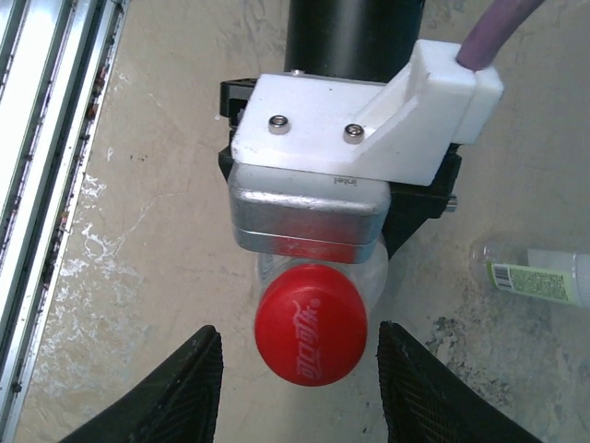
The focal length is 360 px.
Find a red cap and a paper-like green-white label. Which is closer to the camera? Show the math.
Red cap: at (310, 327), depth ≈ 9.1 cm
Paper-like green-white label: at (546, 283), depth ≈ 33.2 cm
Depths: 9.1 < 33.2
Closer to the camera: red cap
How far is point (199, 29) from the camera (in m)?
0.320
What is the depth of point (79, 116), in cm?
29.6
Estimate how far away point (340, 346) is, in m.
0.093
